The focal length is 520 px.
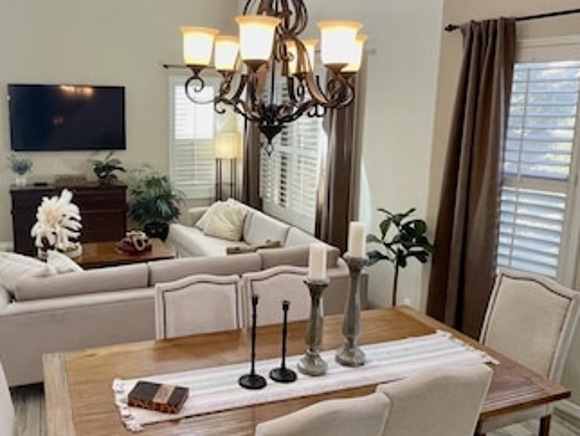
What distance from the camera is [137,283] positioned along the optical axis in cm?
319

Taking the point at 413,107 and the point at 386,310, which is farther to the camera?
the point at 413,107

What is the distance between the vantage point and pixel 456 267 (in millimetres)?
3733

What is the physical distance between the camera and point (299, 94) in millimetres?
2787

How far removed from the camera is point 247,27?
7.26 ft

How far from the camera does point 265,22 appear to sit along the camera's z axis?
2216 mm

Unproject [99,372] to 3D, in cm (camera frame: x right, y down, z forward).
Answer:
(-77, 61, 199)

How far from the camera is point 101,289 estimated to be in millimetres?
3086

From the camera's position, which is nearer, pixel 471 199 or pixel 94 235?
pixel 471 199

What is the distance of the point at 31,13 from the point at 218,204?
129 inches

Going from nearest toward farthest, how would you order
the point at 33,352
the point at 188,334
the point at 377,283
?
the point at 188,334
the point at 33,352
the point at 377,283

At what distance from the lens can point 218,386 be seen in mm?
1951

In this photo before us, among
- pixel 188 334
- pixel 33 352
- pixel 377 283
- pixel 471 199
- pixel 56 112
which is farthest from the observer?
pixel 56 112

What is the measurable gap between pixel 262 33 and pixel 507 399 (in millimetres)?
1751

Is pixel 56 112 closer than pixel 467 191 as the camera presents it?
No

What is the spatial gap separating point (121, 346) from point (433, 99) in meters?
2.89

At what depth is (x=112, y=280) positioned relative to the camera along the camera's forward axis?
312cm

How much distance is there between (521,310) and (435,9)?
2.28 metres

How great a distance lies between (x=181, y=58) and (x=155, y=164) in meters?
1.45

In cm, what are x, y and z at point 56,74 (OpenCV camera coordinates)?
(-294, -180, 600)

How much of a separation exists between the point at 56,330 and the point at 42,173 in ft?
12.8

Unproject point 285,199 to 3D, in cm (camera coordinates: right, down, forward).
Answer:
(-10, -23, 607)

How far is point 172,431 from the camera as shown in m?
1.68
